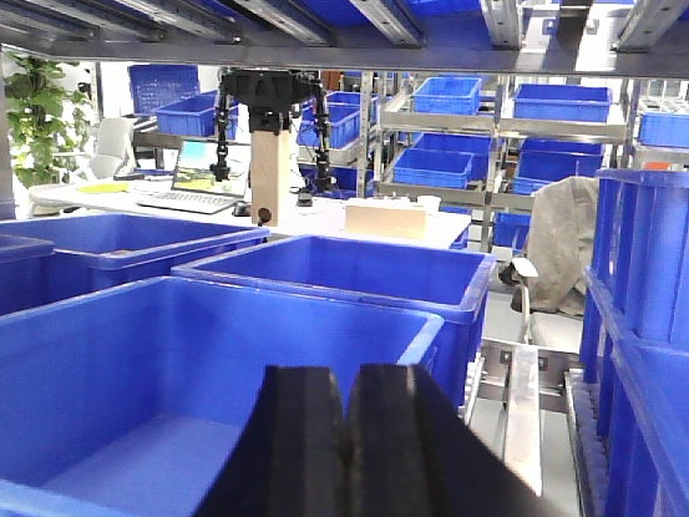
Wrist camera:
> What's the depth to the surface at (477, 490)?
0.083 m
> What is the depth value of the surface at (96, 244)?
1.131 m
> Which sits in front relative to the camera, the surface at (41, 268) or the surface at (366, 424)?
The surface at (366, 424)
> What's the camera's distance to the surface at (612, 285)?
0.729 m
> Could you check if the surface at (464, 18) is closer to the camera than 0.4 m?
No
